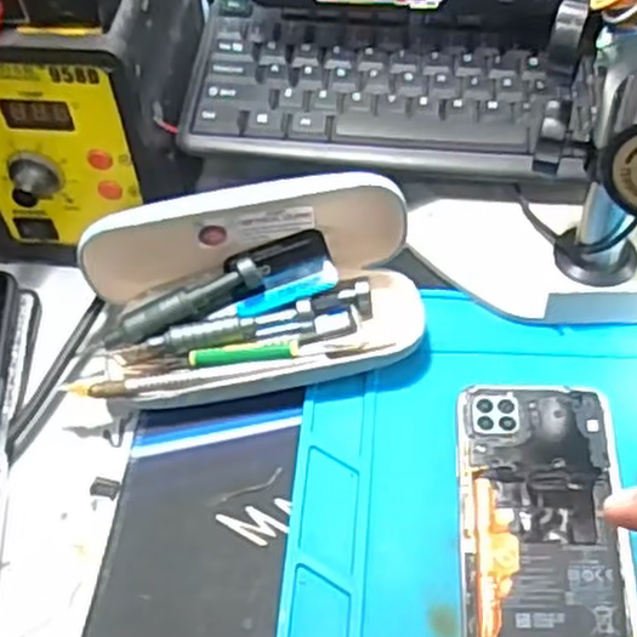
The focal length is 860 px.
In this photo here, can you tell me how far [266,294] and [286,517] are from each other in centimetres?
11.8

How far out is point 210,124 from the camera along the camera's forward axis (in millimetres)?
484

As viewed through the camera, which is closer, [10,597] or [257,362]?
[10,597]

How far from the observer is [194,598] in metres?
0.37

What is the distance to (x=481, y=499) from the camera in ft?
1.26

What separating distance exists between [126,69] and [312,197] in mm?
105

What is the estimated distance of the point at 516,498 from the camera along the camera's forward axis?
382 mm

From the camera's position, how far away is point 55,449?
429mm

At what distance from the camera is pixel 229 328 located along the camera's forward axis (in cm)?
43.7

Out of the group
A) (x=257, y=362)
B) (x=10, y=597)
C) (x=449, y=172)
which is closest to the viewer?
(x=10, y=597)

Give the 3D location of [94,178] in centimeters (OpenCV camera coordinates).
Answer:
(-11.4, -7.1, 46.1)

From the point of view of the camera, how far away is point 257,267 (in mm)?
454

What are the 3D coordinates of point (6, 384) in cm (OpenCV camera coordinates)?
(-14.7, 3.2, 42.4)

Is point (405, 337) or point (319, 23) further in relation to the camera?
point (319, 23)

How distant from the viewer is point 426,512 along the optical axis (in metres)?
0.39

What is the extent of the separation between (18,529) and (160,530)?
0.07m

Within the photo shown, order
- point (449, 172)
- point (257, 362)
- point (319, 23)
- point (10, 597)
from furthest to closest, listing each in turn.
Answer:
1. point (319, 23)
2. point (449, 172)
3. point (257, 362)
4. point (10, 597)

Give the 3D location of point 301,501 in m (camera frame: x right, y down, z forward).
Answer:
(-0.008, 0.085, 0.398)

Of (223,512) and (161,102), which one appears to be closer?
(223,512)

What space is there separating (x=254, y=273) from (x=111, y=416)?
10.2 centimetres

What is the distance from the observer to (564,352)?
1.456ft

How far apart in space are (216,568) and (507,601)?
0.422 ft

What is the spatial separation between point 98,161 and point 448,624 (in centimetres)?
28.0
